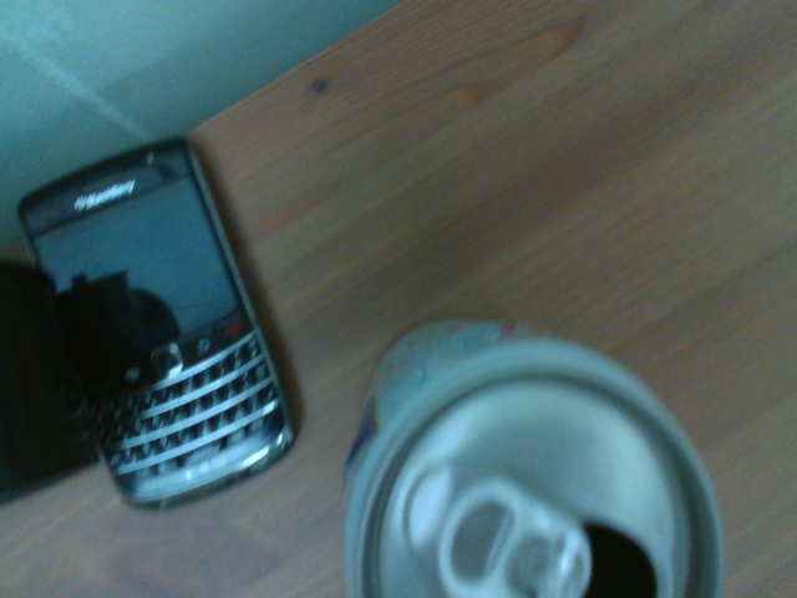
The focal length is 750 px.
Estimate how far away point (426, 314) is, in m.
0.251
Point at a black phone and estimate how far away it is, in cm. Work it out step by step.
Pixel: (169, 354)
Endpoints: (100, 162), (216, 486)
Size in the image = √((216 − 100)² + (486 − 162)²) = 344 px
Actual size ≈ 10.8 cm
Depth = focal length × actual size / size in the image = 750 × 10.8 / 344 = 23.5 cm
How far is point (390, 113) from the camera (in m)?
0.251
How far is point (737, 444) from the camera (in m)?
0.255
